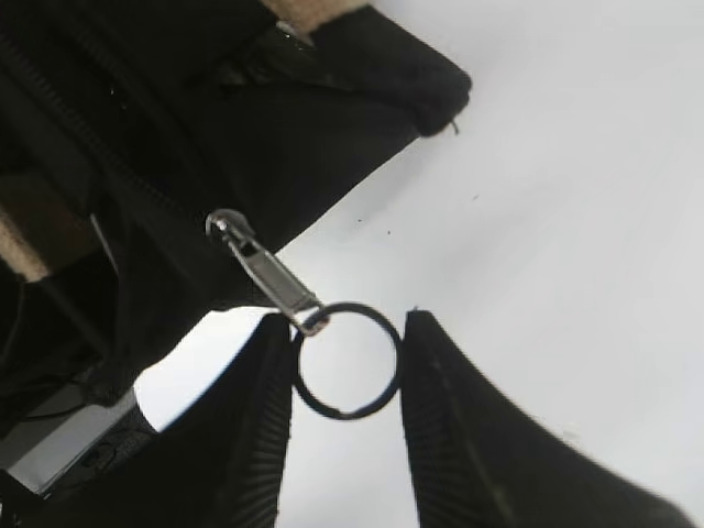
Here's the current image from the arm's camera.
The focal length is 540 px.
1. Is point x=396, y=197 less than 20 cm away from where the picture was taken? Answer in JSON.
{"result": false}
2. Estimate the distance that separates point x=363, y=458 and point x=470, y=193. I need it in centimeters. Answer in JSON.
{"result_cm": 20.3}
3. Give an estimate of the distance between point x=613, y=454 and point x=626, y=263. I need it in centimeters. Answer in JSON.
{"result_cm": 14.6}
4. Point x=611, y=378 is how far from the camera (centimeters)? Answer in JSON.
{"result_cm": 39.1}
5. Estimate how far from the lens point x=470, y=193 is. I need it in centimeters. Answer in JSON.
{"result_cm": 35.6}
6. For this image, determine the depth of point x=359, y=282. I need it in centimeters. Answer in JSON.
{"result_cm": 36.3}
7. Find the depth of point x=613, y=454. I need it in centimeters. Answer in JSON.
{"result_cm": 40.4}
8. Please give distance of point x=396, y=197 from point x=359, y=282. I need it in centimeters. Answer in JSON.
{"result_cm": 6.2}
